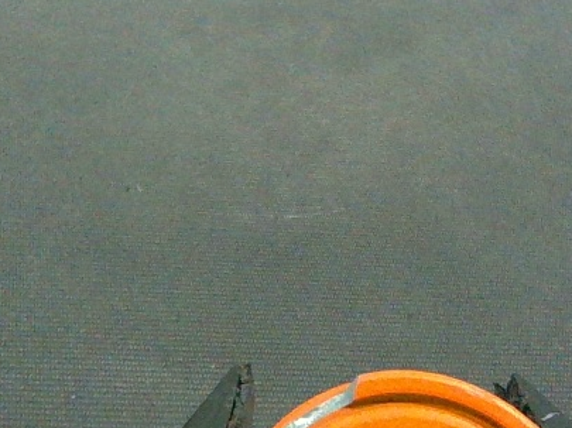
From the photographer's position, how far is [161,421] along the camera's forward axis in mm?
230

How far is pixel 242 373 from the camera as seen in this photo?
9.4cm

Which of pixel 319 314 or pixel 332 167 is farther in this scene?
pixel 332 167

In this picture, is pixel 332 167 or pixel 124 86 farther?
pixel 124 86

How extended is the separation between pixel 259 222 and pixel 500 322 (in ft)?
0.419

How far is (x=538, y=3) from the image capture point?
45.2cm

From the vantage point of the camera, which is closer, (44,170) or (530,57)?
(44,170)

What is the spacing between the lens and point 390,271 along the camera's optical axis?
0.904ft

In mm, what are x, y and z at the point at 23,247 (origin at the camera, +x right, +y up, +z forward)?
(-130, -17, 285)

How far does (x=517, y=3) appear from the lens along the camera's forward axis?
45.1cm

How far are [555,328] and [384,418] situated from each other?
22.2 cm

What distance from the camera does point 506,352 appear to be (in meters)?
0.249

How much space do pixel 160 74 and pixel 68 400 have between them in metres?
0.219

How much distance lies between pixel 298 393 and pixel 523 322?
0.361ft

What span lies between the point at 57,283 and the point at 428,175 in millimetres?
201

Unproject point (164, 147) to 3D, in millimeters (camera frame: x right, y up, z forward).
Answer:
(-70, 38, 330)

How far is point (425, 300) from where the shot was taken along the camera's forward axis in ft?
0.872

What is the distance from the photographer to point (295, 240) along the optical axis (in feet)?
0.939

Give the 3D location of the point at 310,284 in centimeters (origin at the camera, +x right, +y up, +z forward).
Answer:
(1.1, -3.4, 27.0)

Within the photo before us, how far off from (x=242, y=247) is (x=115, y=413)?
0.095 meters

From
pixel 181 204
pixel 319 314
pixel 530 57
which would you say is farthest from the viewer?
pixel 530 57

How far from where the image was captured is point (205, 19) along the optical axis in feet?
1.375

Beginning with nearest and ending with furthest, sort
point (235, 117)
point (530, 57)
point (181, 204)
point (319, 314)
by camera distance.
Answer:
point (319, 314)
point (181, 204)
point (235, 117)
point (530, 57)
